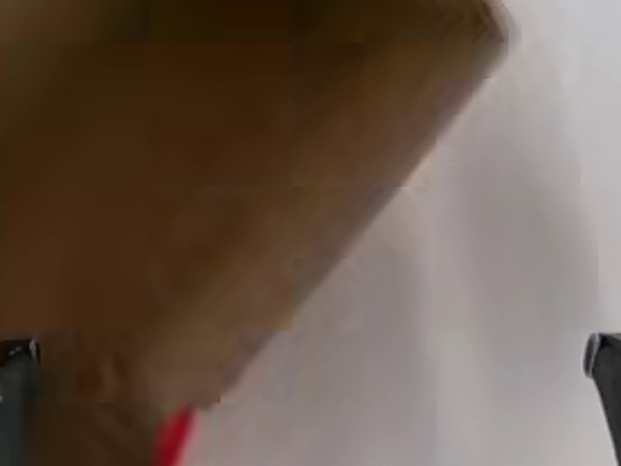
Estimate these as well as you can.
Quick one: depth of the point at [399, 280]? Reply in plain English.
Answer: About 12.1 cm from the camera.
Quick one: depth of the point at [601, 129]? Reply in plain English.
Answer: About 12.8 cm from the camera.
Quick one: depth of the point at [435, 410]? Reply in plain English.
Answer: About 11.7 cm from the camera.
Quick one: depth of the point at [124, 363]? Reply in plain English.
Answer: About 9.2 cm from the camera.
